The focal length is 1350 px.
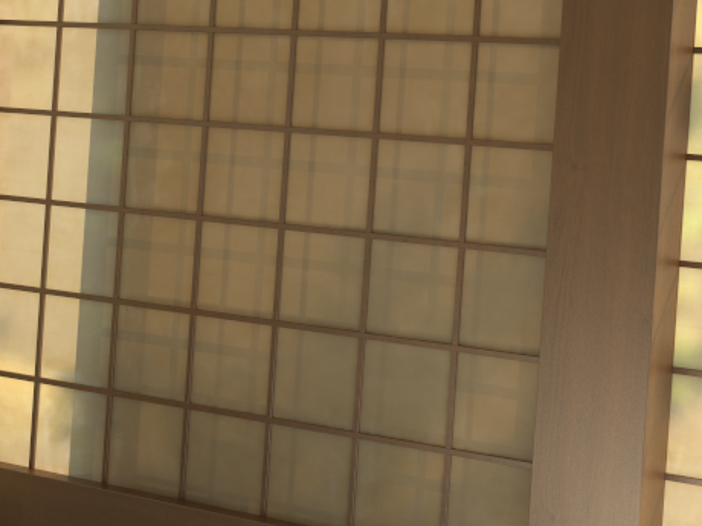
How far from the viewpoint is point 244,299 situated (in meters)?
3.59

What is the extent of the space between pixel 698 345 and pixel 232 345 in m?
1.22

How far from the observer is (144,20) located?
12.1 feet

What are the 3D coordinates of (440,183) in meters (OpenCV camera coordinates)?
(0.22, -0.19, 3.29)

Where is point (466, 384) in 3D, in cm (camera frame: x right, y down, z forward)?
(28, 29, 329)

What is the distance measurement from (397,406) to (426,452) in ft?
0.43

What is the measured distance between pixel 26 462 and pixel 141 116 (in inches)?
41.2

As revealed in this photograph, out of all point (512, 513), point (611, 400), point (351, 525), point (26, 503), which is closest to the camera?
point (611, 400)

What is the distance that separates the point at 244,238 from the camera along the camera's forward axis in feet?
11.7

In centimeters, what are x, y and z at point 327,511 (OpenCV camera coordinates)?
(-6, 62, 350)

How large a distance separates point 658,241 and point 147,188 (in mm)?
1457

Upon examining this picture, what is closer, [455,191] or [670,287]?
[670,287]

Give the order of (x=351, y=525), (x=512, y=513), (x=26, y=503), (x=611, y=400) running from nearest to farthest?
(x=611, y=400)
(x=512, y=513)
(x=351, y=525)
(x=26, y=503)

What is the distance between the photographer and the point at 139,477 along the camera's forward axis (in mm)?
3780

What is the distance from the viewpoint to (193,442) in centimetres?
369

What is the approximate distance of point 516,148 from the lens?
10.4ft

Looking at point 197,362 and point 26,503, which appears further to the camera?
point 26,503

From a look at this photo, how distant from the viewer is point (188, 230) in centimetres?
366

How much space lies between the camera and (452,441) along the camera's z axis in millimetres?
3318

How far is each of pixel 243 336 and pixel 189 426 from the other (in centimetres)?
30

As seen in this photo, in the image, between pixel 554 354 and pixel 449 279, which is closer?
pixel 554 354

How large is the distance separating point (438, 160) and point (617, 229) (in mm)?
518

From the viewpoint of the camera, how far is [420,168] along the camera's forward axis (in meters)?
3.32
